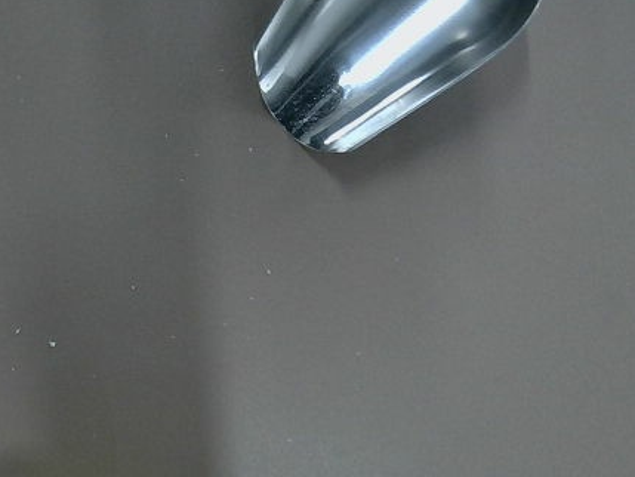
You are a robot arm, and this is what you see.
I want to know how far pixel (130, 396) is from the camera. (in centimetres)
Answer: 34.9 centimetres.
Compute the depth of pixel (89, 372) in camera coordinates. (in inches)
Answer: 13.7 inches.
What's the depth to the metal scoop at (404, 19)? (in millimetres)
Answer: 326 millimetres.
